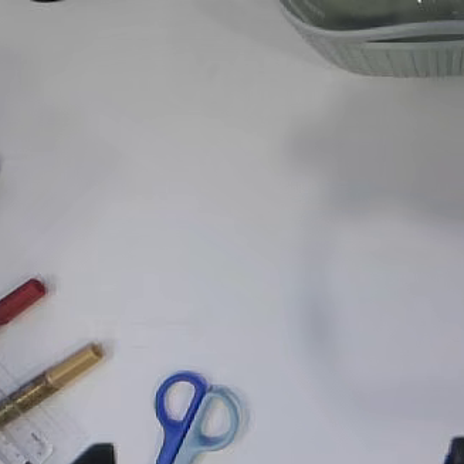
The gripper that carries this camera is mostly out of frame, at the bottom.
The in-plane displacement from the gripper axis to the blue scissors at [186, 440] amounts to 4.7 centimetres to the left and 15.8 centimetres down.
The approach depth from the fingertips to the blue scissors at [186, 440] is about 23.5 centimetres.
